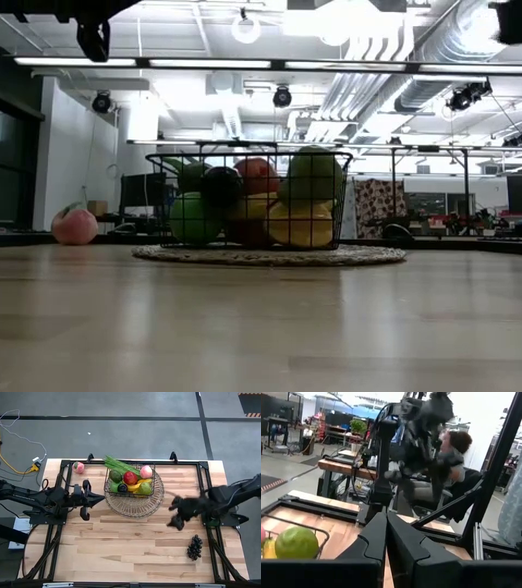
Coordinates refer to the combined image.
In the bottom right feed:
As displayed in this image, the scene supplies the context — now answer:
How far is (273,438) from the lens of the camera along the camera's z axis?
16.285 feet

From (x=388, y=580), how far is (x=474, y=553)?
351 mm

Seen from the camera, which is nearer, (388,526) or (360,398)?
(388,526)

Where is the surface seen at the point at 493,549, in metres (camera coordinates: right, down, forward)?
(0.372, 0.222, 0.743)

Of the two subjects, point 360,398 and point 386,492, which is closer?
point 386,492

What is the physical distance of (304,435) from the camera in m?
5.137

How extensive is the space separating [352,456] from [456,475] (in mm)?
1821

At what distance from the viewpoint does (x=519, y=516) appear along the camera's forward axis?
270.2 cm

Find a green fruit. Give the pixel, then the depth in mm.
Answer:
(297, 543), 303 mm

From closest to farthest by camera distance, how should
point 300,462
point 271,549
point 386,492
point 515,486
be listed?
point 271,549 < point 386,492 < point 515,486 < point 300,462

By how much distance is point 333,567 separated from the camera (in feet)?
0.110

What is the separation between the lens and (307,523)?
2.046 feet

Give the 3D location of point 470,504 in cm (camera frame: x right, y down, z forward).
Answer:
(28.8, 5.4, 73.2)

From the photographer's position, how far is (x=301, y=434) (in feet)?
16.759

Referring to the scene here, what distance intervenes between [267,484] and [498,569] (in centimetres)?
351.3

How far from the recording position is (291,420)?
4914 millimetres

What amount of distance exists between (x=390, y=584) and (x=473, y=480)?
1.889 m

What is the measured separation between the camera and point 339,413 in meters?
5.099
